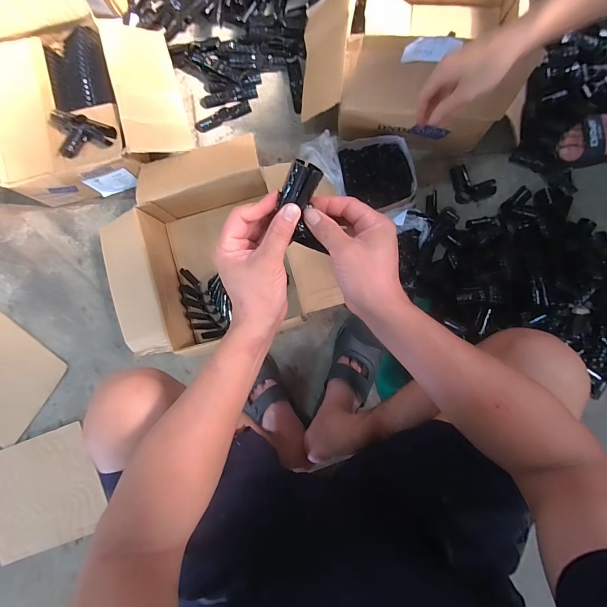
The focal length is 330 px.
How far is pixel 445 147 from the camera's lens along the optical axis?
0.73 meters

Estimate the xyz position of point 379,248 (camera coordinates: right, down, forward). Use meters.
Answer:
(0.074, -0.054, 0.320)

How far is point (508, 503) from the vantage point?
0.45m

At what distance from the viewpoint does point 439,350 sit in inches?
12.86

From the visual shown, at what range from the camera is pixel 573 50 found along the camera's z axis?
26.51 inches

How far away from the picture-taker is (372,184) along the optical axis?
739mm

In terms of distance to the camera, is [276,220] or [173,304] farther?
[173,304]

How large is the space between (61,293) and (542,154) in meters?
1.18

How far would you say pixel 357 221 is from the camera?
1.137 feet

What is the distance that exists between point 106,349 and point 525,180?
106.8 centimetres

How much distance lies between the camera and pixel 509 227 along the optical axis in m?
0.72

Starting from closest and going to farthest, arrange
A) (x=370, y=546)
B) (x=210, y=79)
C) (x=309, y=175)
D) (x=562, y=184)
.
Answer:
(x=309, y=175)
(x=370, y=546)
(x=562, y=184)
(x=210, y=79)

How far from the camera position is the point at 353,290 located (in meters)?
0.32

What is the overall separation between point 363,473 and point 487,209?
627 millimetres

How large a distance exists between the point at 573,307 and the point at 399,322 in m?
0.61

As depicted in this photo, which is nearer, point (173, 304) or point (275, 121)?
point (173, 304)

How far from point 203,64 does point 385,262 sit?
0.80m

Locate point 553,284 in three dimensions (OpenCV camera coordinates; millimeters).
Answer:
(514, -40, 678)

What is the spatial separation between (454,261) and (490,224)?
125mm

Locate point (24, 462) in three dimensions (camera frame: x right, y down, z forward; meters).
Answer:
(-0.696, 0.397, 0.822)

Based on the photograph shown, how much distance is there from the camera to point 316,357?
77.9 centimetres

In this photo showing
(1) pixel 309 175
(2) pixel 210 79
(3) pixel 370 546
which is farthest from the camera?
(2) pixel 210 79

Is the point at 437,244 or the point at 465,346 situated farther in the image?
the point at 437,244
